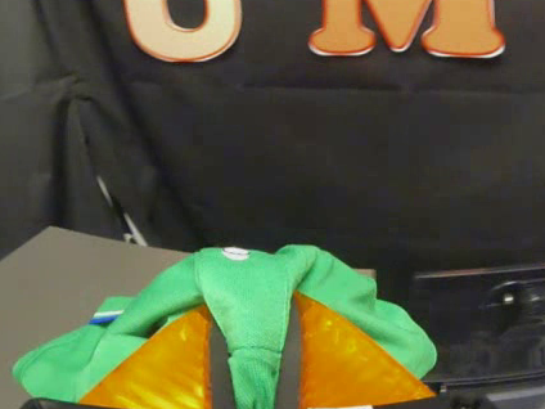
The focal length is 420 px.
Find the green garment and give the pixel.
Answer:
(244,301)

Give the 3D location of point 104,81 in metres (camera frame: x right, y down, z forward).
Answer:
(-0.449, -0.362, 1.013)

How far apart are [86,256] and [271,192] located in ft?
2.130

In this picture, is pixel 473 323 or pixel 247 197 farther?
pixel 247 197

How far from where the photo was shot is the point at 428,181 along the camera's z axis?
2.874ft

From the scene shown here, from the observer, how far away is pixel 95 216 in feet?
3.865

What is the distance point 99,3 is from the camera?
0.861 m

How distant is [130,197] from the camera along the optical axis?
47.93 inches

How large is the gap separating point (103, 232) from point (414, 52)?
102.4 cm

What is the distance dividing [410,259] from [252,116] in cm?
55.5

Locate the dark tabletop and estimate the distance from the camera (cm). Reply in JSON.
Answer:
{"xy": [0, 327], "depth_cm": 31.0}

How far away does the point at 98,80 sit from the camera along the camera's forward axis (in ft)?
3.312

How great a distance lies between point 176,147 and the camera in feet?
3.448

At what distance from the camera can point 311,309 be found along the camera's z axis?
5.28 inches

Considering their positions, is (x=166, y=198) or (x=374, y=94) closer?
(x=374, y=94)

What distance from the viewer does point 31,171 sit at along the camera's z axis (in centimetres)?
94.6

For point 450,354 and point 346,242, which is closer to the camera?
point 450,354

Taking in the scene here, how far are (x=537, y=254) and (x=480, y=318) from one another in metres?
0.648

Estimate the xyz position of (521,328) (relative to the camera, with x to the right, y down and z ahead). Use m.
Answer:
(0.266, 0.167, 0.382)
